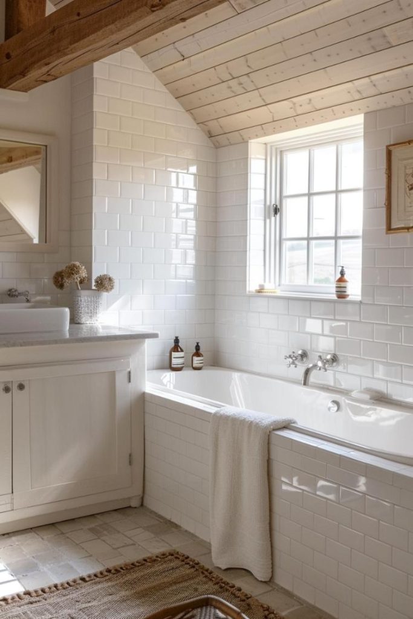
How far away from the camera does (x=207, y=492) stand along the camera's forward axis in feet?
10.7

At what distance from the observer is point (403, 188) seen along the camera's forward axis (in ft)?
11.3

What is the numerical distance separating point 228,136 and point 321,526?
9.20 feet

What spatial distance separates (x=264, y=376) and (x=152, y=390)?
88 cm

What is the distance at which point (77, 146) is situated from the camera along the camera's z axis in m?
4.28

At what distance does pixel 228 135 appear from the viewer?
454cm

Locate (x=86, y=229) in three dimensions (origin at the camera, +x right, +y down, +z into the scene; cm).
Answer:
(-74, -49, 420)

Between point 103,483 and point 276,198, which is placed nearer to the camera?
point 103,483

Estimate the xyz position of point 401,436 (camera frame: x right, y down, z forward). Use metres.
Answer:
(0.95, 0.62, 3.33)

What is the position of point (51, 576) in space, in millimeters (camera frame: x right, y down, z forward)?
(-660, 1141, 2904)

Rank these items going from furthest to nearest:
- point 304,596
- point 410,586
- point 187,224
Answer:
1. point 187,224
2. point 304,596
3. point 410,586

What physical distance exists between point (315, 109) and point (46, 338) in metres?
1.95

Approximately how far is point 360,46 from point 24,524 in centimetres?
286

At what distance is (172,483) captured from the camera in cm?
354

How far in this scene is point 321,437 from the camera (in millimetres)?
2721

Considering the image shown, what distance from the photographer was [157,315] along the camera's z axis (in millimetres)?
4492

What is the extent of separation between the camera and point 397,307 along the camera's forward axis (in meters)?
3.49

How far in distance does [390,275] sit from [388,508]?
1.52 metres

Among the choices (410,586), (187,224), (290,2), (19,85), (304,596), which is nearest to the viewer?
(410,586)

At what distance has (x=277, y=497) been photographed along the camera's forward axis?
9.23ft

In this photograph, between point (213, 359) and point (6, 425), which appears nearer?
point (6, 425)

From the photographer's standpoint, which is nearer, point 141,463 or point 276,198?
point 141,463

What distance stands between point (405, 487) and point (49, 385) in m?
1.88
